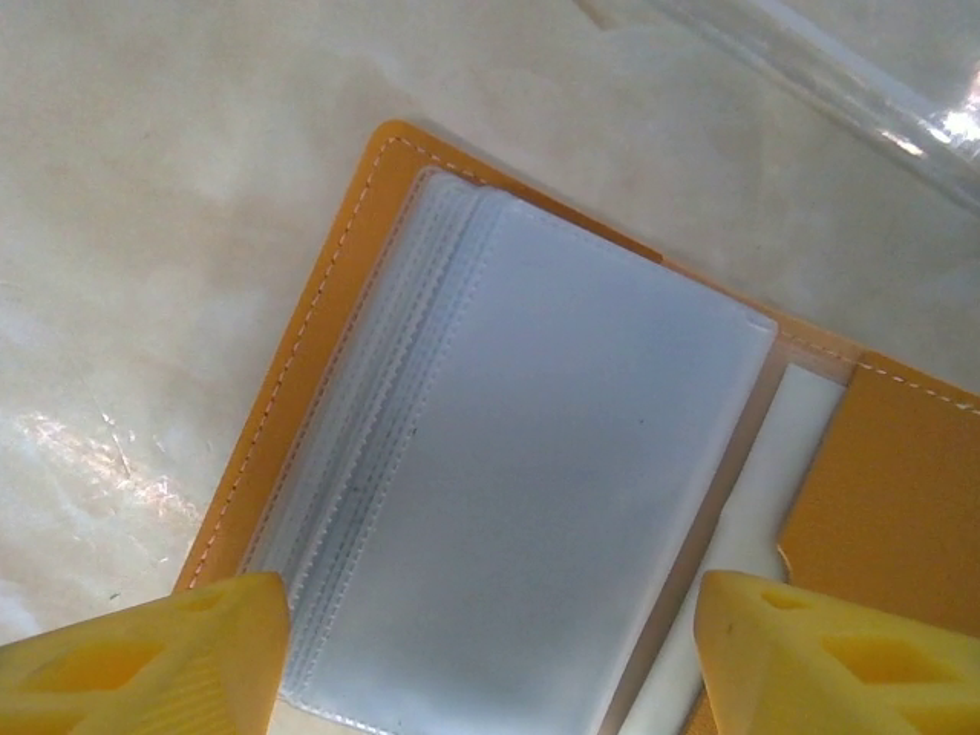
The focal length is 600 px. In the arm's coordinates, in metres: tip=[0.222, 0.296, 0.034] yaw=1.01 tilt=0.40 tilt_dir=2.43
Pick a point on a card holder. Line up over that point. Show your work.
Card holder: at (495, 483)
Where the gripper would land: (487, 561)
Gap right in the picture ≈ 0.001 m
Gap up in the picture ≈ 0.015 m
Picture right, in the arm's axes = (cos(yaw), sin(yaw)) = (cos(1.01), sin(1.01)) = (0.532, 0.847)
Picture up, in the arm's axes = (-sin(yaw), cos(yaw)) = (-0.847, 0.532)
Move = gap right × picture right + gap up × picture up = 0.001 × (0.532, 0.847) + 0.015 × (-0.847, 0.532) = (-0.012, 0.009) m
Goal = tip + move = (0.222, 0.296) + (-0.012, 0.009) = (0.210, 0.305) m
Distance to move = √((-0.012)² + 0.009²) = 0.015 m
Lined up already (within 0.02 m)? 0.015 < 0.02, so yes
